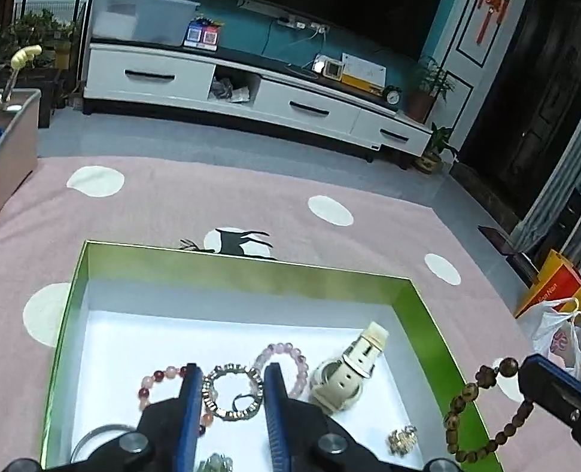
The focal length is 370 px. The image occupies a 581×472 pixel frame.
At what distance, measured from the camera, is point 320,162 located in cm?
193.2

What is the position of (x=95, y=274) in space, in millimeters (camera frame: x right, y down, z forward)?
(-138, 25, 234)

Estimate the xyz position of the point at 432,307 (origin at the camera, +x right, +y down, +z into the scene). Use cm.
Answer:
(18.5, 8.5, 44.1)

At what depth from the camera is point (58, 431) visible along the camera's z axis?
135mm

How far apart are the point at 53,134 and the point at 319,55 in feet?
4.974

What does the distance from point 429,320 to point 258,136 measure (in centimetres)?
176.9

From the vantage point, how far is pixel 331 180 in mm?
1790

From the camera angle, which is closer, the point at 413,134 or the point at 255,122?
the point at 255,122

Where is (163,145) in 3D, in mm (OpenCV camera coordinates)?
(-537, -405, 1503)

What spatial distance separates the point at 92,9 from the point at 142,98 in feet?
1.709

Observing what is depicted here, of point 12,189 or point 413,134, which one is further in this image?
point 413,134

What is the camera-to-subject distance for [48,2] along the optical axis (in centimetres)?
129.8

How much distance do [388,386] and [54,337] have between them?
0.286 meters

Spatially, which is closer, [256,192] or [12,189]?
[12,189]

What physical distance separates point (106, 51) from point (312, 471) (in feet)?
5.806

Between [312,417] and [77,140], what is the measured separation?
1583mm

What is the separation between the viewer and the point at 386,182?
6.864ft

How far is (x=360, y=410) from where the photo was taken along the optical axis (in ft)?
0.906

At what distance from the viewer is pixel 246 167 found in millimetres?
1583

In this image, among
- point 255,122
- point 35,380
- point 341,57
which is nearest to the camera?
point 35,380

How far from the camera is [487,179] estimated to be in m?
2.710

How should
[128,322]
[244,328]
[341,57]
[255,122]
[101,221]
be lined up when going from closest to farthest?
[128,322] → [244,328] → [101,221] → [255,122] → [341,57]

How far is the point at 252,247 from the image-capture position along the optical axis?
1.321 ft
